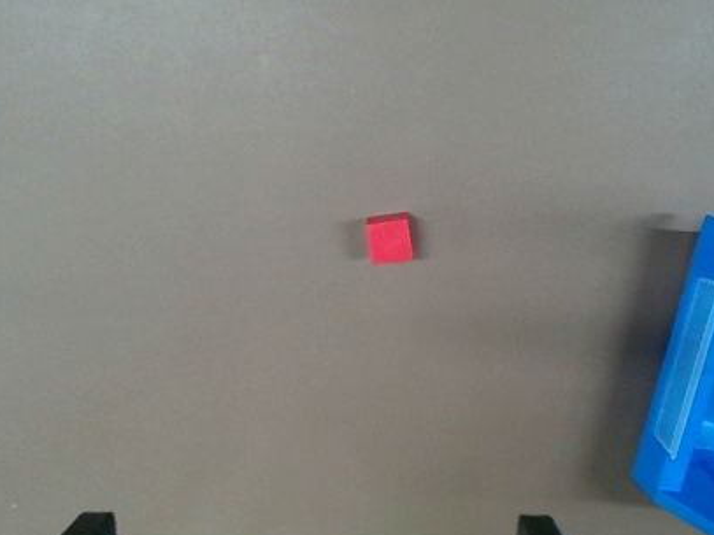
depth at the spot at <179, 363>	643 millimeters
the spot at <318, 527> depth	677 millimeters
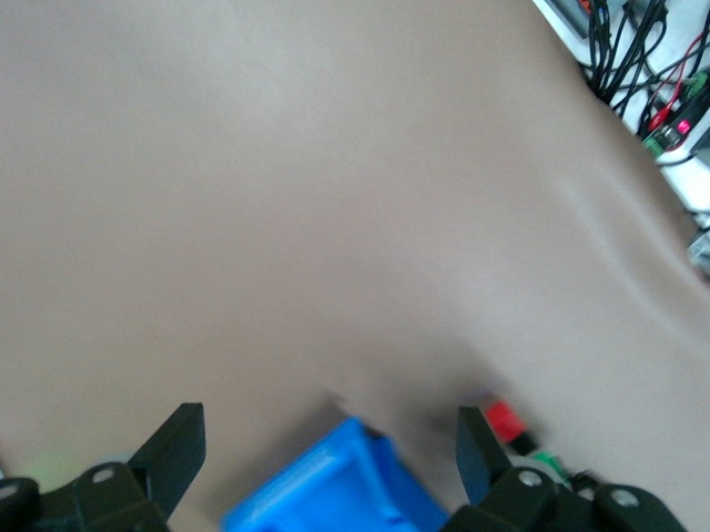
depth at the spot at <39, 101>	525 millimeters
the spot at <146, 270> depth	569 millimeters
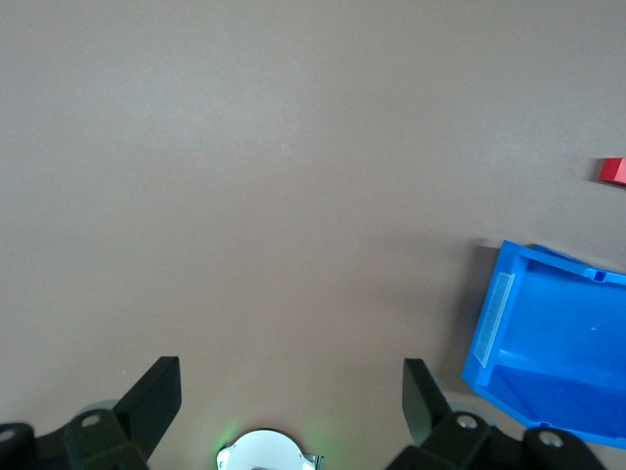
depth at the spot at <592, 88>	578 millimeters
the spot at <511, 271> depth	563 millimeters
